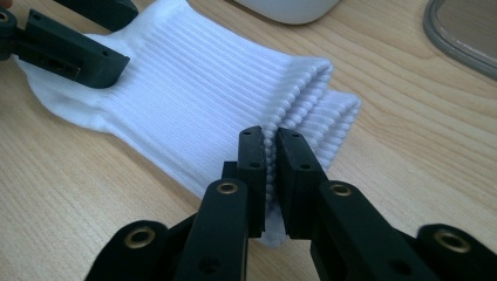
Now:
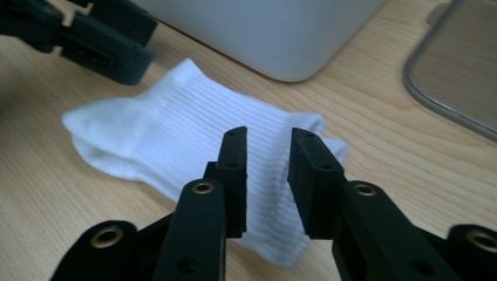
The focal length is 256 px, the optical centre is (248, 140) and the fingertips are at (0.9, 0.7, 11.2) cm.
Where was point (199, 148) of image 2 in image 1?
[180, 99]
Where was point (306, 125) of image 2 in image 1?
[310, 74]
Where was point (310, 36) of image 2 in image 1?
out of view
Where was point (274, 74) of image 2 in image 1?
[274, 16]
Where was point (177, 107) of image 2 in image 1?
[157, 47]
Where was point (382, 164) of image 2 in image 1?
[399, 119]
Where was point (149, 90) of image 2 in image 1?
[126, 27]
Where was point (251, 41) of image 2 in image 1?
out of view
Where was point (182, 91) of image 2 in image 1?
[163, 29]
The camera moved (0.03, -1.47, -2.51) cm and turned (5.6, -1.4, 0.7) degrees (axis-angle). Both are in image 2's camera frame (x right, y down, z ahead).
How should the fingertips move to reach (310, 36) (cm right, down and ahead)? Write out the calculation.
In image 1: out of view, so can't triangulate
Depth ≈ 16.1 cm
Right of the camera = (x − centre x) × depth / focal length = (310 − 248) × 16.1 / 256 = 3.9 cm
Down from the camera = (y − centre y) × depth / focal length = (36 − 140) × 16.1 / 256 = -6.5 cm
From the fingertips = (right, down, depth) − fingertips = (3.9, -6.5, 16.1) − (0.9, 0.7, 11.2) = (3.0, -7.2, 4.9) cm
Between the fingers? no
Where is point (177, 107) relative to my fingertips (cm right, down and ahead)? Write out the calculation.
In image 1: (157, 47)
Lens distortion: small
With the camera's turn undone = (157, 47) rotated by (-5.6, 1.4, -0.7) degrees = (166, 76)
Disparity in y = 76 − 107 = -31 px
Pixels from centre = 76 − 140 = -64 px
Depth = (focal length × move down − pixels from centre × move ahead) / disparity = (256 × (-1.47) − (-64) × (-2.51)) / (-31) = (-376.32 − 160.64) / (-31) = -536.96 / (-31) = 17.3 cm
Right of the camera = (x − centre x) × depth / focal length = (177 − 248) × 17.3 / 256 = -4.8 cm
Down from the camera = (y − centre y) × depth / focal length = (107 − 140) × 17.3 / 256 = -2.2 cm
From the fingertips = (right, down, depth) − fingertips = (-4.8, -2.2, 17.3) − (0.9, 0.7, 11.2) = (-5.7, -2.9, 6.1) cm
Between the fingers? no
